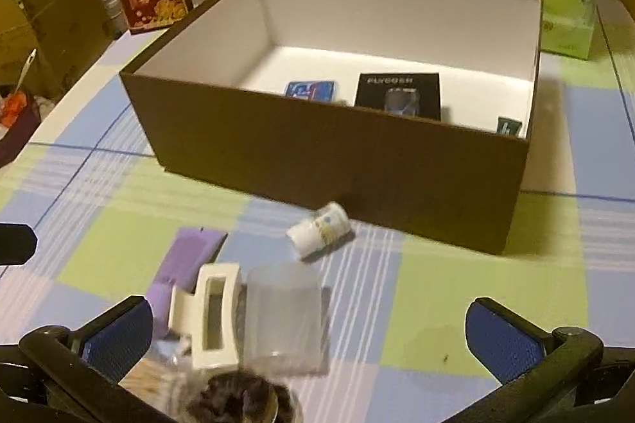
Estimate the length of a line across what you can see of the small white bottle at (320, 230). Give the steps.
Actual span ≈ 4.7 cm
Edges: (295, 246), (346, 214)
Apparent span = √((346 − 295)² + (246 − 214)²) = 60 px
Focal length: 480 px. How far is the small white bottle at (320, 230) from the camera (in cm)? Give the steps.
Distance from the camera = focal length × actual span / apparent span = 480 × 4.7 / 60 = 37.6 cm
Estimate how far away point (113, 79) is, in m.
0.616
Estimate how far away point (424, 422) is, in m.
0.266
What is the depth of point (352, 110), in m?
0.304
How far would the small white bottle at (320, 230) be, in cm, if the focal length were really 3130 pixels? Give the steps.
Distance from the camera = focal length × actual span / apparent span = 3130 × 4.7 / 60 = 245.2 cm
